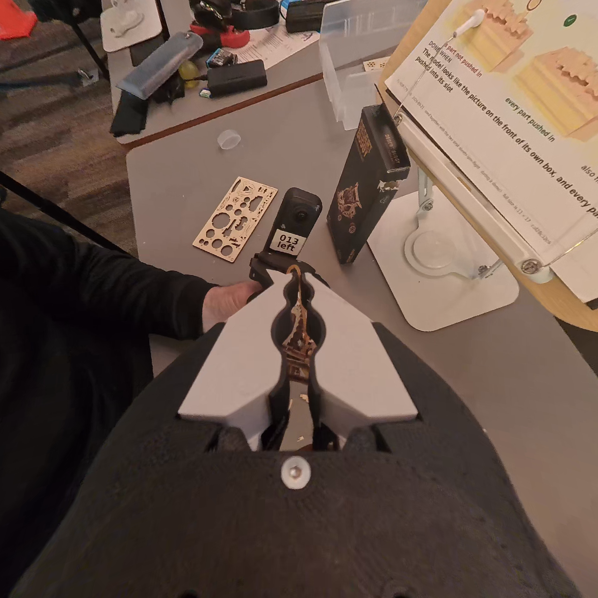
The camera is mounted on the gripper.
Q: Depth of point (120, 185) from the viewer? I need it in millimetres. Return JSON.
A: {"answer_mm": 1482}
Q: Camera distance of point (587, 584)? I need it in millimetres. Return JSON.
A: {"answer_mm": 259}
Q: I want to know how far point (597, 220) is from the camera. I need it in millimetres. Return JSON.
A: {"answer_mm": 180}
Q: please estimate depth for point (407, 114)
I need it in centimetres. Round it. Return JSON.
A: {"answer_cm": 26}
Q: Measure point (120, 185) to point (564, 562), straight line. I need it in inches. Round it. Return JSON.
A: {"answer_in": 80}
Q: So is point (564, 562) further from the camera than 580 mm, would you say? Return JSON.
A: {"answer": false}
